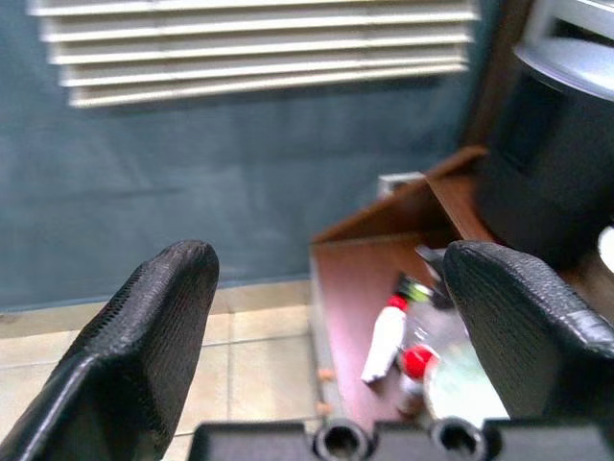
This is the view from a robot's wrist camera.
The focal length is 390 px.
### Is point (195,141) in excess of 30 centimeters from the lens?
yes

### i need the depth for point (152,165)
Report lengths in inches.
about 25.5 inches

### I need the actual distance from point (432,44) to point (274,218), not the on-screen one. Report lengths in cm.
about 41.4 centimeters

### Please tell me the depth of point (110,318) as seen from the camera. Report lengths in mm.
about 63 millimeters

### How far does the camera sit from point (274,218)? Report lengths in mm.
about 779 millimeters

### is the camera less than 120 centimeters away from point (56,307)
yes

